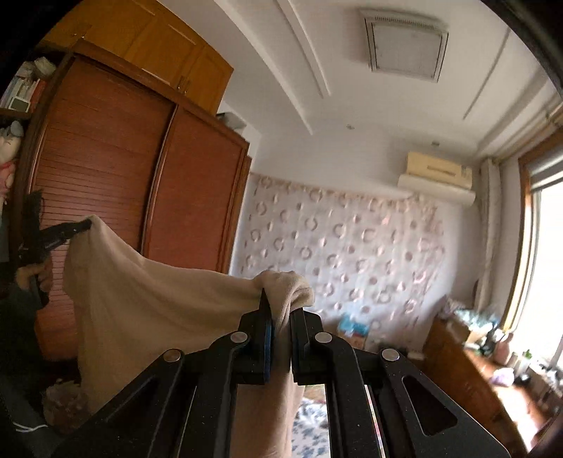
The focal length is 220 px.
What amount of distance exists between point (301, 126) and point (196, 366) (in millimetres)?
2715

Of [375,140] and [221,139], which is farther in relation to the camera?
[375,140]

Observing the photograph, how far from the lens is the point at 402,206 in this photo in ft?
6.626

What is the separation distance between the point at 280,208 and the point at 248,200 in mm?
396

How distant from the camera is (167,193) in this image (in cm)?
115.8

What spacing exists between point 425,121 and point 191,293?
2637mm

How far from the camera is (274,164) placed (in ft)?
8.024

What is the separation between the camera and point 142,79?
73.4 centimetres

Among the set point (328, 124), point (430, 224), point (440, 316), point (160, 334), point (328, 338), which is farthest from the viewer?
point (328, 124)

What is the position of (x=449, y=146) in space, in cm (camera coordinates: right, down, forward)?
(207.1, -116.5, 189.2)

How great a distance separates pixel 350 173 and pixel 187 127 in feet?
5.539

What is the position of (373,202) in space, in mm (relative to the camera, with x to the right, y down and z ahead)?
(971, -411, 2117)

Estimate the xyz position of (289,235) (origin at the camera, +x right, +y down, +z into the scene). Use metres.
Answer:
(0.103, -0.071, 2.383)

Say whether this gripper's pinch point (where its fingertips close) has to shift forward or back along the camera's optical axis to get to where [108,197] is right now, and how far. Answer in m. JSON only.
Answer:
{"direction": "forward", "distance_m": 0.679}

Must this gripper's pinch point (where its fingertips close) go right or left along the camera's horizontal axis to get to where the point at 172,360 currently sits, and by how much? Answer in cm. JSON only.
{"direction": "left", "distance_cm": 4.1}

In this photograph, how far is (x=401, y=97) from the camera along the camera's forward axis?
156.6 cm

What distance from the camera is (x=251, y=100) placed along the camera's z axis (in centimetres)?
225.8

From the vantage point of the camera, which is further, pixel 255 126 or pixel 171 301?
pixel 255 126

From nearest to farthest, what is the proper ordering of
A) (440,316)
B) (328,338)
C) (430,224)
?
(328,338), (440,316), (430,224)

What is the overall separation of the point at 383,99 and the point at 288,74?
1001 millimetres

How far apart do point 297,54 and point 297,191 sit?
4.788 ft

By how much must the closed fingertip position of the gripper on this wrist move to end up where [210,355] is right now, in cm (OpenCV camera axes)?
(-2.6, 0.5, -5.9)

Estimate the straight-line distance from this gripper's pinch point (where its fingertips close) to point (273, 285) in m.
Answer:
0.024

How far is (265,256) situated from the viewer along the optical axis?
2.467 metres

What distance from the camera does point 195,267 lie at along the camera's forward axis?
152.7cm

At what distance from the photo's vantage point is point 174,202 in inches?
48.23

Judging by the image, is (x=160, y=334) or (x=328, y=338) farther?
(x=160, y=334)
